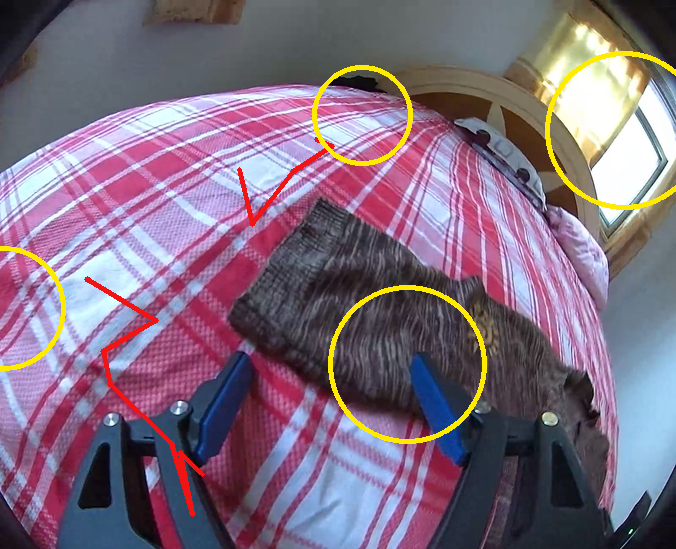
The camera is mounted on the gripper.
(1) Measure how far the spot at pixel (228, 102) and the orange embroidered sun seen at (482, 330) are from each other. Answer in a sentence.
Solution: Between the spot at pixel (228, 102) and the orange embroidered sun seen at (482, 330), the distance is 15.2 in.
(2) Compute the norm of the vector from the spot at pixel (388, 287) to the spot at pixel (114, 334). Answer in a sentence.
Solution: The direct distance between the spot at pixel (388, 287) and the spot at pixel (114, 334) works out to 6.3 in.
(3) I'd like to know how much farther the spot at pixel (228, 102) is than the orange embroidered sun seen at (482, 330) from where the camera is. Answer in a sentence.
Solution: Measured from the camera, the spot at pixel (228, 102) sits behind the orange embroidered sun seen at (482, 330) by 2.2 in.
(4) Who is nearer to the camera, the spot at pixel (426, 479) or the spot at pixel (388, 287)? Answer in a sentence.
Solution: Comparing the spot at pixel (426, 479) and the spot at pixel (388, 287), the smaller distance from the camera belongs to the spot at pixel (426, 479).
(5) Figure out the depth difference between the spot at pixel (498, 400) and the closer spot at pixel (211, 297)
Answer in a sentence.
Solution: From the camera, the spot at pixel (498, 400) is more distant than the spot at pixel (211, 297) by 1.7 in.
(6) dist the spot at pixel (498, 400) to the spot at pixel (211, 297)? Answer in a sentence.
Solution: The distance from the spot at pixel (498, 400) to the spot at pixel (211, 297) is 8.4 in.
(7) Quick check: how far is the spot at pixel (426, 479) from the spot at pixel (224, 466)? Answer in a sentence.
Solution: The direct distance between the spot at pixel (426, 479) and the spot at pixel (224, 466) works out to 4.2 in.
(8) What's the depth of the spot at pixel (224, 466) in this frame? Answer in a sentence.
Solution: The spot at pixel (224, 466) lies at roughly 3.1 in from the camera.
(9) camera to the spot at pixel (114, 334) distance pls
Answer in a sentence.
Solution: The depth of the spot at pixel (114, 334) is 3.3 in.
